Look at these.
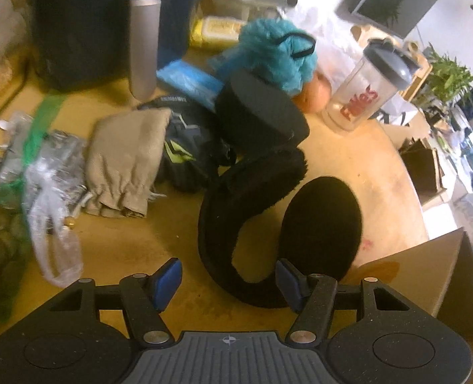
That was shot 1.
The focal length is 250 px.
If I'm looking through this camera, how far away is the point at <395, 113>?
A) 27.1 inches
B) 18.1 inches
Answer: A
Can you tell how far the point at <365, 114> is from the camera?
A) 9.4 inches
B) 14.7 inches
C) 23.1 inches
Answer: B
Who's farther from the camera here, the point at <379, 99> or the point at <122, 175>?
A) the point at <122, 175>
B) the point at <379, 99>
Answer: B
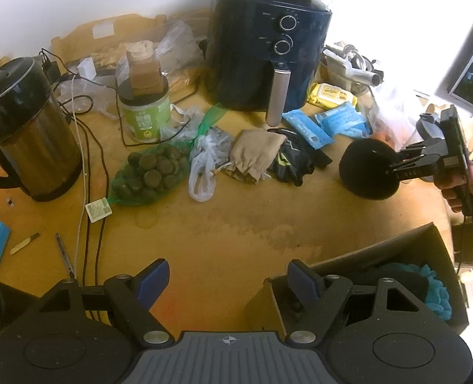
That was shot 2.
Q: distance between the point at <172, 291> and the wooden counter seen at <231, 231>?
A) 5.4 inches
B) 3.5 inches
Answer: A
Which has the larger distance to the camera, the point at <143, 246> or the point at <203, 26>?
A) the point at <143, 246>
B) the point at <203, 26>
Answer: B
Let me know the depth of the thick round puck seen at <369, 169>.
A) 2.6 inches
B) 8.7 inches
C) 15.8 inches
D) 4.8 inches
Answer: C
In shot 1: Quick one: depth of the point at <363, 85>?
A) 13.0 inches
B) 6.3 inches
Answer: A
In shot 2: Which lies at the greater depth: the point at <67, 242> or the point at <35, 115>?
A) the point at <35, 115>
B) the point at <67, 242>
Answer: B
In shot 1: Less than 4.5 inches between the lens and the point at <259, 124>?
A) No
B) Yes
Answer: A
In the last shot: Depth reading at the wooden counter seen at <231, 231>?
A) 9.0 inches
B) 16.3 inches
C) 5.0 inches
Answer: B
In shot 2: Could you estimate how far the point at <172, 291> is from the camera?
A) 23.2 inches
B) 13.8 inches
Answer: B
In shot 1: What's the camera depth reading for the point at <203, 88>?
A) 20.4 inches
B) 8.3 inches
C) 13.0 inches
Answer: C
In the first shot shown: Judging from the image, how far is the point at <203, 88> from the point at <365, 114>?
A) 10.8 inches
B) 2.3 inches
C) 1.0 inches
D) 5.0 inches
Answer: A
